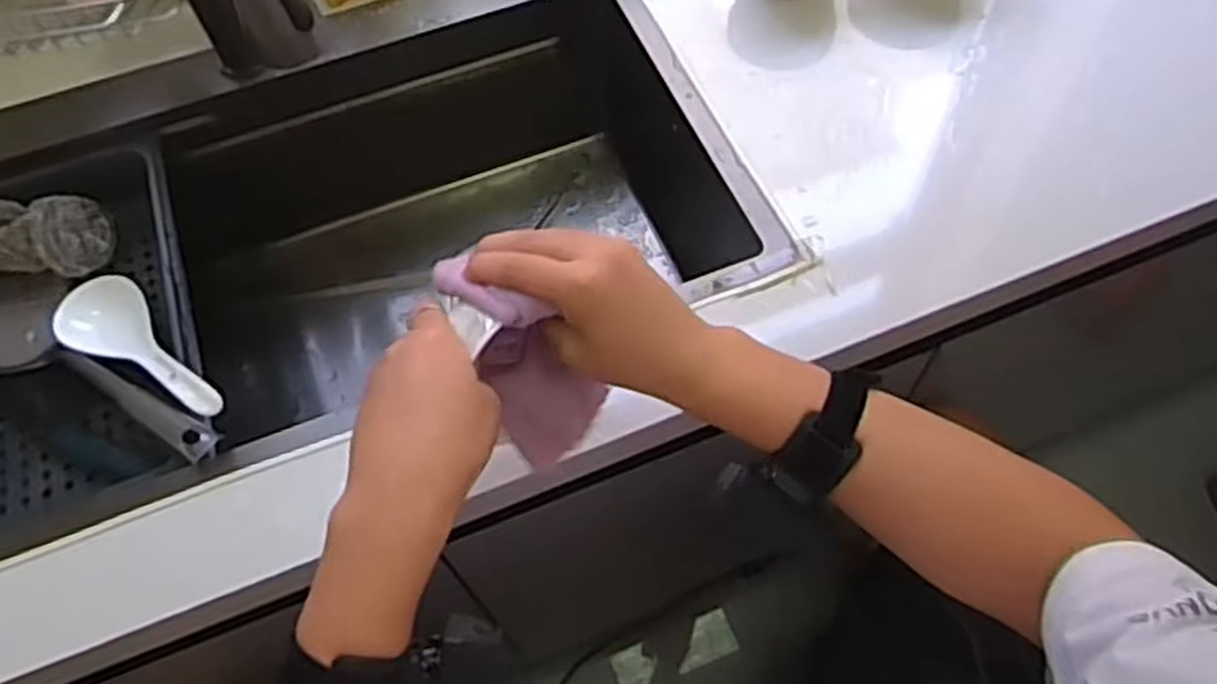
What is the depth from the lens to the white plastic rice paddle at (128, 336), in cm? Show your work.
Opposite edges: (52, 316), (224, 403)
Real size parallel to the image plane ≈ 15.8 cm
Size in pixels = √((224 − 52)² + (403 − 316)²) = 193 px
Focal length ≈ 880 px
Depth = focal length × real size / size in pixels = 880 × 15.8 / 193 = 72.0 cm
